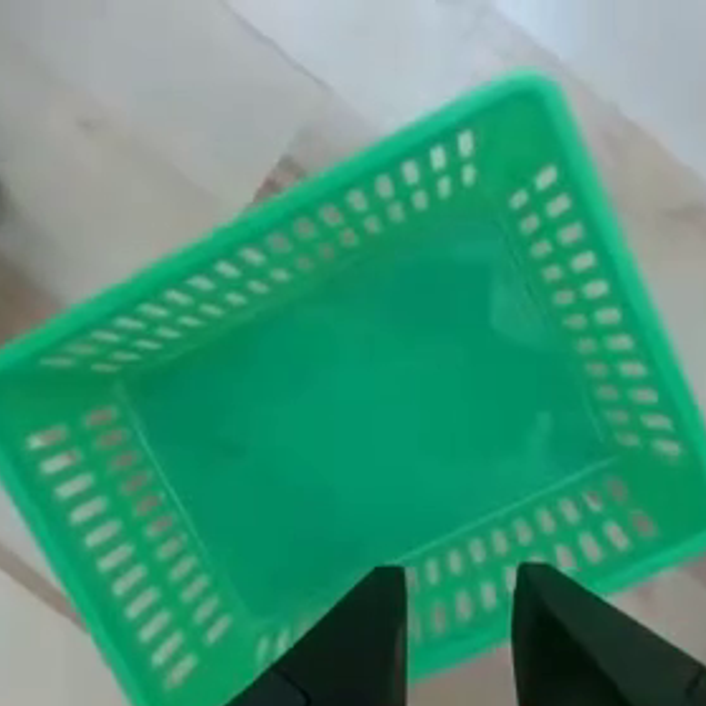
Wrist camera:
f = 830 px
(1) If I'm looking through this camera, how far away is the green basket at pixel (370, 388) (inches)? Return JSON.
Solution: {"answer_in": 9.7}
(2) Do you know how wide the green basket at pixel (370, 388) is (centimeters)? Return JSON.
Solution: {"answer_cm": 14.9}
